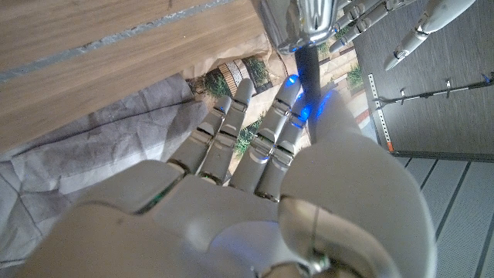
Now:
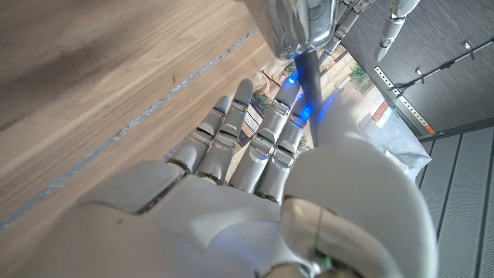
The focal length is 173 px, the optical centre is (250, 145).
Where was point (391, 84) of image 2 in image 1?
[376, 95]
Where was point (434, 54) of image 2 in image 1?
[421, 81]
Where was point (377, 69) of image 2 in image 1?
[370, 77]
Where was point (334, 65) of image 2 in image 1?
[338, 57]
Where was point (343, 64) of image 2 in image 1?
[346, 59]
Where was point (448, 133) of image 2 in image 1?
[402, 154]
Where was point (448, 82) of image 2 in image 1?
[421, 110]
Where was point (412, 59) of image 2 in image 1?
[402, 78]
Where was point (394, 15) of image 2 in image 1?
[420, 28]
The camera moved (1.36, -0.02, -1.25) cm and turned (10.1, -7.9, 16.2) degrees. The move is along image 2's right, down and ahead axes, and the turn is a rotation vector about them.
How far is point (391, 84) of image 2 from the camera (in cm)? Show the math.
Match in image 1: (376, 95)
Lens distortion: small, but non-square pixels can throw off triangulation
Depth ~ 161.9 cm
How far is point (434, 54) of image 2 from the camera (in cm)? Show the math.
Match in image 1: (421, 81)
Lens distortion: small, but non-square pixels can throw off triangulation
Depth ~ 132.1 cm
